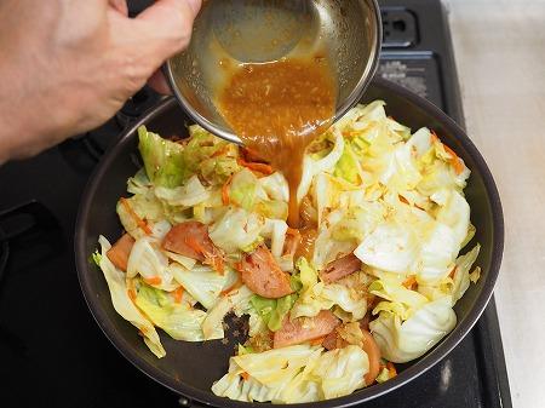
Measured across, the frying pan near <213, 355> comes to 10.3in.
Measured across, the pink ham slice near <194, 243> comes to 0.9in.
Measured across, the brown sauce near <281, 113> comes to 2.6in.
